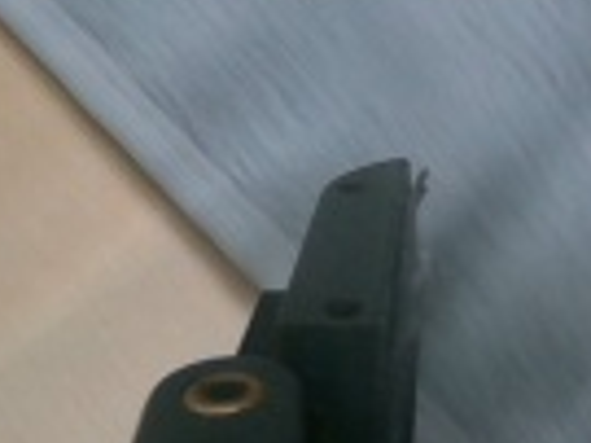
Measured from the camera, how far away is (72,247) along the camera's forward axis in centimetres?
13.5

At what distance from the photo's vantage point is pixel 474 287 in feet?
0.448

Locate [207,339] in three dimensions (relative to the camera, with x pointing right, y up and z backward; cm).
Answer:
(-1.1, -1.6, -13.1)

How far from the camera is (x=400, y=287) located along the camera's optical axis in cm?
8.3

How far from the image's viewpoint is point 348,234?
0.291 ft

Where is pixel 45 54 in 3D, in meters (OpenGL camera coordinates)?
(-0.036, 0.025, -0.146)

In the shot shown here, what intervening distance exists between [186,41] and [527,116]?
5.4 cm

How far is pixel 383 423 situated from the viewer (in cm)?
7.5

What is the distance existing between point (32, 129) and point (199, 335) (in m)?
0.038

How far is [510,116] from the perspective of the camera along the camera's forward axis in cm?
14.7

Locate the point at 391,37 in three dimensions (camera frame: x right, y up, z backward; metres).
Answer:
(0.016, 0.030, -0.151)

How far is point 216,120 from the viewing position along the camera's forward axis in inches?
5.70

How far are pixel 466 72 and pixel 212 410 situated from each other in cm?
9.4

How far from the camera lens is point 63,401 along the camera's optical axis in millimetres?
127

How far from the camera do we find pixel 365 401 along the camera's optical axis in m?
0.074

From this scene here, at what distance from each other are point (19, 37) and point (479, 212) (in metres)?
0.073
